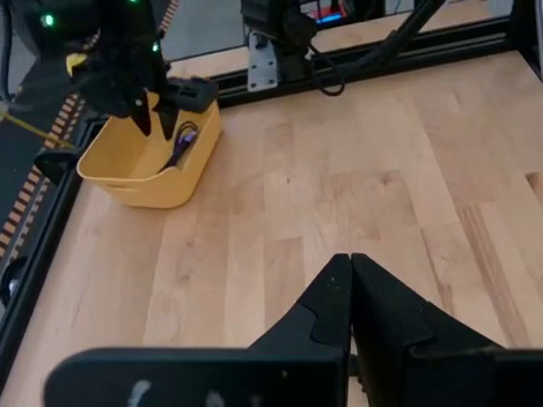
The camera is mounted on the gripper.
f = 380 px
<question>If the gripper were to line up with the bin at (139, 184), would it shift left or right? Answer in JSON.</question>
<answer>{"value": "left"}</answer>
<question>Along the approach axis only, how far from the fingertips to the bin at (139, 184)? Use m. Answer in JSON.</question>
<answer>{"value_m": 0.353}</answer>
